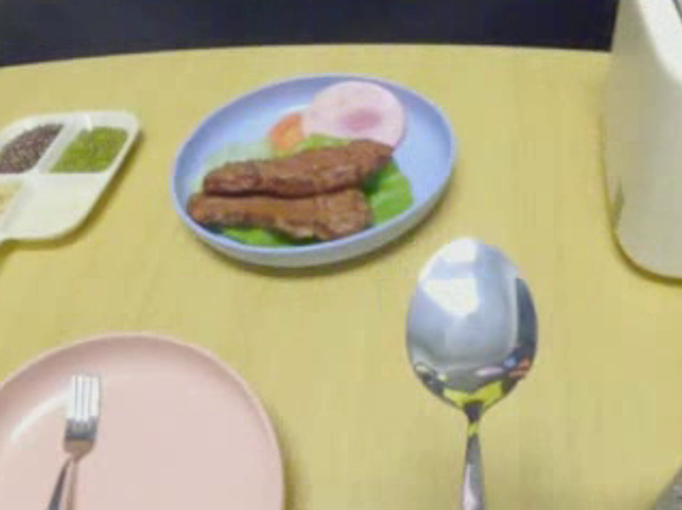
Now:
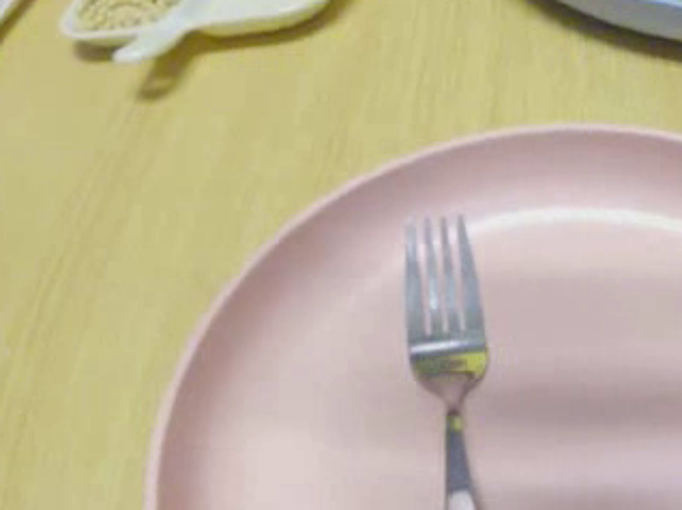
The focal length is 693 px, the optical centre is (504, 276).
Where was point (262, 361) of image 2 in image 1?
[1, 441]
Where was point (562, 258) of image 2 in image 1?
[131, 405]
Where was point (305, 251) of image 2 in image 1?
[20, 394]
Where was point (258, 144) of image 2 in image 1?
[28, 323]
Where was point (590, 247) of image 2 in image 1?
[145, 400]
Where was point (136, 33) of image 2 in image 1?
out of view
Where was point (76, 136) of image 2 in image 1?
out of view
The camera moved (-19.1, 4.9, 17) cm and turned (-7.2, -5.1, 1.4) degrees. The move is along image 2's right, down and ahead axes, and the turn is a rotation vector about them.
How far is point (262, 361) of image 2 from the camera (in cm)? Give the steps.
In image 1: (1, 441)
Lens distortion: too large to triangulate
Estimated depth ≈ 16.5 cm
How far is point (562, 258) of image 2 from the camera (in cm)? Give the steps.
In image 1: (131, 405)
Lens distortion: too large to triangulate
Estimated depth ≈ 19.3 cm
